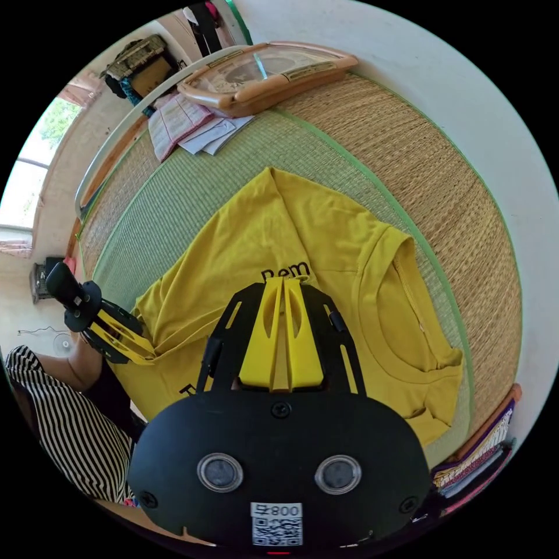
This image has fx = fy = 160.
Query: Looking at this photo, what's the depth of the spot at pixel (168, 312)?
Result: About 226 millimeters.
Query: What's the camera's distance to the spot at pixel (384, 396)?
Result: 199 millimeters from the camera.
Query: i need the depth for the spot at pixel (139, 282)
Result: That's 282 millimeters.
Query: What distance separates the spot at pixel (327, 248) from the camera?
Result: The spot at pixel (327, 248) sits about 208 millimeters away.
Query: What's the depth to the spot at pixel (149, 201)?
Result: It's 272 millimeters away.
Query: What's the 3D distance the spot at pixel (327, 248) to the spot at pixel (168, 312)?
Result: My estimate is 263 millimeters.
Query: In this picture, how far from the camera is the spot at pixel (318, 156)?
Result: Its depth is about 210 millimeters.
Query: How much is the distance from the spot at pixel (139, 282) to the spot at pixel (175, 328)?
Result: About 168 millimeters apart.
